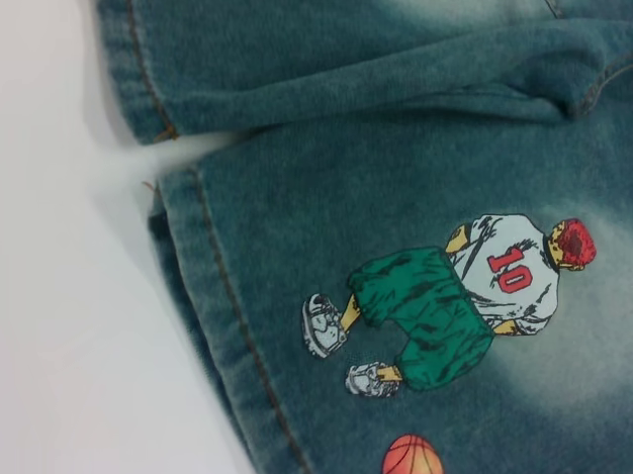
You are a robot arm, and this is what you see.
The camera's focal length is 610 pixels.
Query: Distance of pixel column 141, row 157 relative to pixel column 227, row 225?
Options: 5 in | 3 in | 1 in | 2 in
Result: 2 in
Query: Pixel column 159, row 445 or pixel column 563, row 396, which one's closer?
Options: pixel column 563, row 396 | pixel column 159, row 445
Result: pixel column 159, row 445
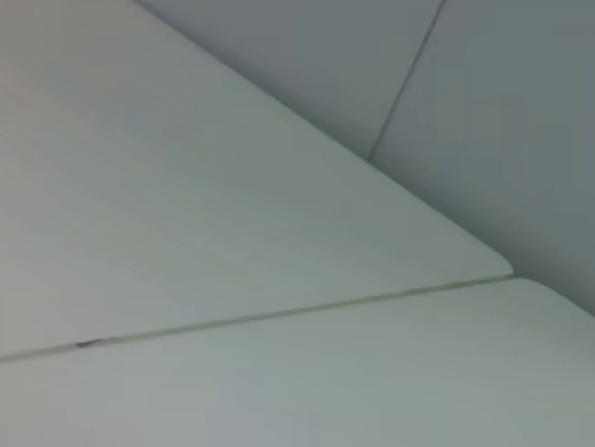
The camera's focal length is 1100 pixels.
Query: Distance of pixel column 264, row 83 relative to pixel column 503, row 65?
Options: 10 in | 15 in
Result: 10 in
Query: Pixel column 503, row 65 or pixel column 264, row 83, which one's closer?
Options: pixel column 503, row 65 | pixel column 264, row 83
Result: pixel column 503, row 65
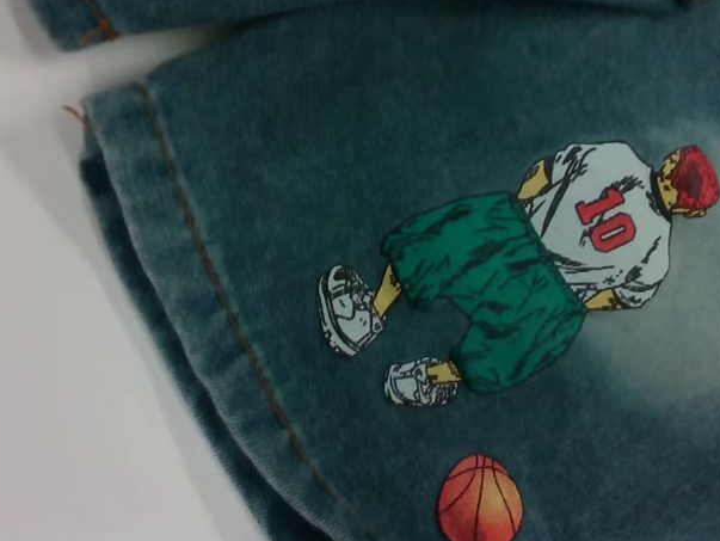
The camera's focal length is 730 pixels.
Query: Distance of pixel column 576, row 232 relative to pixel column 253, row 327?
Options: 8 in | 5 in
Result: 5 in
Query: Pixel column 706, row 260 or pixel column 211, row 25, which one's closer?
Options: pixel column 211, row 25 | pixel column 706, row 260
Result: pixel column 211, row 25
